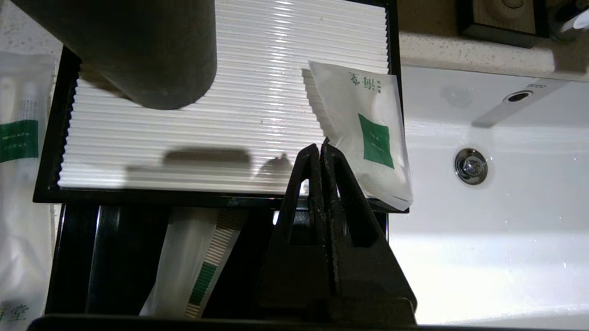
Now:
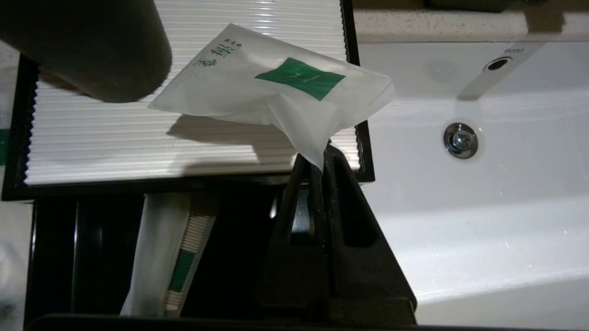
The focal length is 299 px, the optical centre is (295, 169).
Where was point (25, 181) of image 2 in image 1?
[58, 183]
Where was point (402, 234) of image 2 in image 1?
[408, 255]
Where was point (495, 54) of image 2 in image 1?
[518, 88]
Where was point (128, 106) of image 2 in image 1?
[169, 114]
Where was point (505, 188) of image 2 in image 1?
[510, 217]
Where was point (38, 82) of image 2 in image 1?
[79, 80]
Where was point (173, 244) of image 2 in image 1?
[198, 255]
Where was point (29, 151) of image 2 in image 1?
[64, 151]
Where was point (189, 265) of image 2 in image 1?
[210, 278]
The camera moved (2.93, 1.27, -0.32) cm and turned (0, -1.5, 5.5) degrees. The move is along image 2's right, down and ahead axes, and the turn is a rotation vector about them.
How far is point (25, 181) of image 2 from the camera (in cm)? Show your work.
Same point in image 1: (58, 183)
Lens distortion: small
With the camera's turn undone = (58, 183) rotated by (0, 1.5, -5.5) degrees = (73, 205)
Parallax in x = 73 - 25 = 48 px
Pixels from centre = 73 - 295 = -222 px
Depth = (focal length * move right - pixels from centre * move ahead) / parallax = (299 * 2.93 - (-222) * (-0.32)) / 48 = (876.07 - 71.04) / 48 = 805.03 / 48 = 16.8 cm
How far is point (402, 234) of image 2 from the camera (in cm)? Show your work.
Same point in image 1: (408, 255)
Lens distortion: small
With the camera's turn undone = (408, 255) rotated by (0, 1.5, -5.5) degrees = (425, 244)
Parallax in x = 425 - 402 = 23 px
Pixels from centre = 425 - 295 = 130 px
Depth = (focal length * move right - pixels from centre * move ahead) / parallax = (299 * 2.93 - 130 * (-0.32)) / 23 = (876.07 - (-41.6)) / 23 = 917.67 / 23 = 39.9 cm
